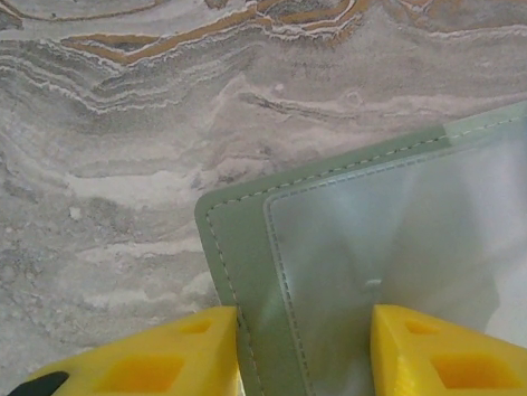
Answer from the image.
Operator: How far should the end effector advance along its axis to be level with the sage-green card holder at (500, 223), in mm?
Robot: Around 14 mm
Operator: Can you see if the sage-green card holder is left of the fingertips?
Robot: No
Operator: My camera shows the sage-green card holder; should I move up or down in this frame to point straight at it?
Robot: Up
